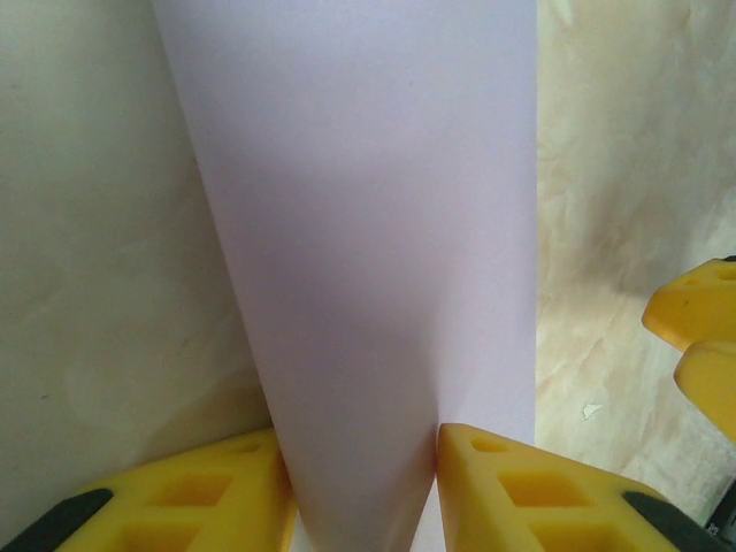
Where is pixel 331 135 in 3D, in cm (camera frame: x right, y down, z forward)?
(-0.5, -2.4, 7.6)

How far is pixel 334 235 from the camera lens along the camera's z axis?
0.254ft

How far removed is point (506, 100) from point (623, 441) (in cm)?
18.2

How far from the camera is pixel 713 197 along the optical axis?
227mm

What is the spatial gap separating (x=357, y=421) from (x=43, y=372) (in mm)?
49

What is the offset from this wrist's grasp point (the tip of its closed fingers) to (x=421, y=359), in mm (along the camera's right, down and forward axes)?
(12, -17, 2)

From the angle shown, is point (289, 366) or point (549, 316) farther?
point (549, 316)

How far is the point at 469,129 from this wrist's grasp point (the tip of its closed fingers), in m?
0.073

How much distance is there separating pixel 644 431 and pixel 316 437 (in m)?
0.220

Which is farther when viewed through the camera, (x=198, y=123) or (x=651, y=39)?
(x=651, y=39)

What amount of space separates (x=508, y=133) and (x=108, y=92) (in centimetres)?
9.1

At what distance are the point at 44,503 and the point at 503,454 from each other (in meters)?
0.072

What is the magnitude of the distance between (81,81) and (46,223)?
0.020 metres

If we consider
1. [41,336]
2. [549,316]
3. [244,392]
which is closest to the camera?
[41,336]

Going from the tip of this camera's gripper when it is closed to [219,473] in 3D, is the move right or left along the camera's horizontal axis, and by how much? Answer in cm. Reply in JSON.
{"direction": "left", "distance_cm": 2.3}

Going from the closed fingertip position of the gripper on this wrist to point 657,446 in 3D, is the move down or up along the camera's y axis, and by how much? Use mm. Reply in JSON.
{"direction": "down", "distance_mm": 58}

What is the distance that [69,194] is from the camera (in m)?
0.062

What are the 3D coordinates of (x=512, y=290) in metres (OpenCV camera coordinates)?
(0.044, 0.003, 0.130)

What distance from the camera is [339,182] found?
78 mm

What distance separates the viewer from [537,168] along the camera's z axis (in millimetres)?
129

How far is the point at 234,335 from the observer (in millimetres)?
81

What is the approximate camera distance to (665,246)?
200 millimetres

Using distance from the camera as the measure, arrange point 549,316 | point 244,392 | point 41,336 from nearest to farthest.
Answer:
point 41,336
point 244,392
point 549,316

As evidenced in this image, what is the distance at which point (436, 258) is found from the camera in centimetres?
10.0

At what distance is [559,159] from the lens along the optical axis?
13.4cm

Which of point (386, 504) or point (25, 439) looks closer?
point (25, 439)

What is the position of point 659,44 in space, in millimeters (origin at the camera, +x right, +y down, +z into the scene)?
(107, -84, 160)
